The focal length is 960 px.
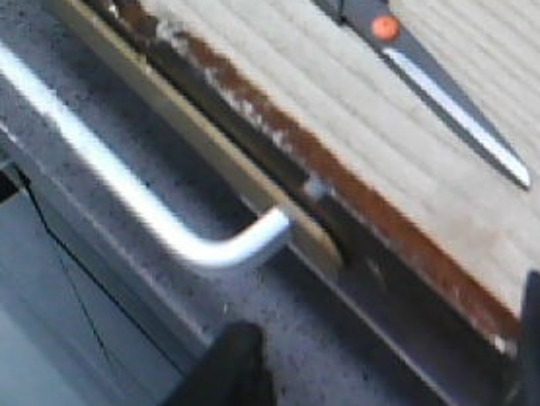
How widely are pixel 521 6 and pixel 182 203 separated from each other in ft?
0.61

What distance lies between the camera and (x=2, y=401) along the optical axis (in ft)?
4.39

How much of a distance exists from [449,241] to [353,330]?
4.77 inches

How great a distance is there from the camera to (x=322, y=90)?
0.34m

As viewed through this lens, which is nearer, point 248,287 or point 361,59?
point 361,59

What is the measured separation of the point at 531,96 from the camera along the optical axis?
335 millimetres

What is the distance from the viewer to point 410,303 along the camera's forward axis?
10.09 inches

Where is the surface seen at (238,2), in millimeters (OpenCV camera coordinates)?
(-12, -75, 362)

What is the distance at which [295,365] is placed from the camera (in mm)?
417

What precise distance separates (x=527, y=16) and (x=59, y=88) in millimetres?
244

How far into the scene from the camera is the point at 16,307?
140.2cm

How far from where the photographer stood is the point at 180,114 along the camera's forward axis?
0.996 ft

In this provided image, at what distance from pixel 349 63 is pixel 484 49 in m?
0.05

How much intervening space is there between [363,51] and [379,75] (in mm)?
12

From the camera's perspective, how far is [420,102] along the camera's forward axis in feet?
1.10

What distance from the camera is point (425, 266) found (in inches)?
9.14

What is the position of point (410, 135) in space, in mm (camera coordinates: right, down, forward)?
(49, -23, 330)

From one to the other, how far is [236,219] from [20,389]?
97.3cm

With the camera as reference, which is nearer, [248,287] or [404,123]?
[404,123]

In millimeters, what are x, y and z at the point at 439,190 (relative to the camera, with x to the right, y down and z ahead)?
(57, -4, 320)
